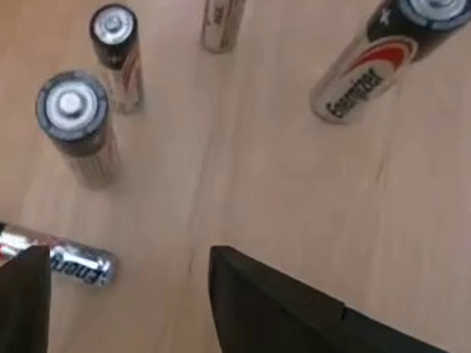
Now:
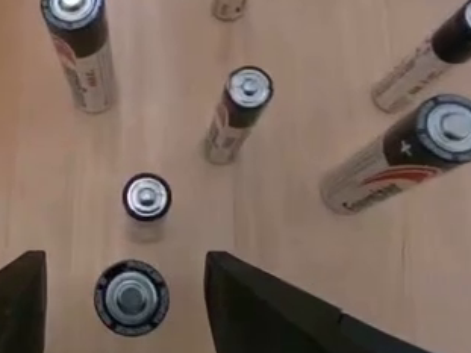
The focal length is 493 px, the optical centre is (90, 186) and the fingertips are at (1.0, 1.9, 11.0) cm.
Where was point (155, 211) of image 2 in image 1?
[119, 39]
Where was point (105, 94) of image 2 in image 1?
out of view
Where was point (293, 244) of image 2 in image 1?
[271, 148]
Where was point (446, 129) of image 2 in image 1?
out of view
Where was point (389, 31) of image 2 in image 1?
out of view
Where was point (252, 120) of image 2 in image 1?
out of view
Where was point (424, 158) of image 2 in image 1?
[400, 26]
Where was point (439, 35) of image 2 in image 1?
out of view
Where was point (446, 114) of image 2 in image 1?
out of view
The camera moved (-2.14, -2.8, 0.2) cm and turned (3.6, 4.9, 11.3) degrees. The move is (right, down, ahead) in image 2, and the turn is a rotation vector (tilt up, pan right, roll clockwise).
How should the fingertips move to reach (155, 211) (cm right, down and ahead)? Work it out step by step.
Match in image 1: (119, 39)
Lens distortion: small
Corrected for the turn = (119, 39) rotated by (-3.6, -4.9, -11.3) degrees = (51, 73)
Disparity in y = 73 − 211 = -138 px
Pixels from centre = 73 − 186 = -113 px
Depth = (focal length × move down − pixels from centre × move ahead) ÷ disparity = (493 × (-2.8) − (-113) × 0.2) ÷ (-138) = (-1380.4 − (-22.6)) ÷ (-138) = -1357.8 ÷ (-138) = 9.8 cm
Right of the camera = (x − centre x) × depth ÷ focal length = (155 − 90) × 9.8 ÷ 493 = 1.3 cm
Down from the camera = (y − centre y) × depth ÷ focal length = (211 − 186) × 9.8 ÷ 493 = 0.5 cm
From the fingertips = (right, down, depth) − fingertips = (1.3, 0.5, 9.8) − (1.0, 1.9, 11.0) = (0.3, -1.4, -1.2) cm
Would closing now pinch that exact spot? maybe
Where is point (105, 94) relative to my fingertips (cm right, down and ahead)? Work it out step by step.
Match in image 1: out of view, so can't triangulate
Depth by eye ≈ 13.9 cm
Right of the camera = (x − centre x) × depth ÷ focal length = (105 − 90) × 13.9 ÷ 493 = 0.4 cm
Down from the camera = (y − centre y) × depth ÷ focal length = (94 − 186) × 13.9 ÷ 493 = -2.6 cm
From the fingertips = (right, down, depth) − fingertips = (0.4, -2.6, 13.9) − (1.0, 1.9, 11.0) = (-0.6, -4.5, 2.9) cm
Would closing now pinch that exact spot? no
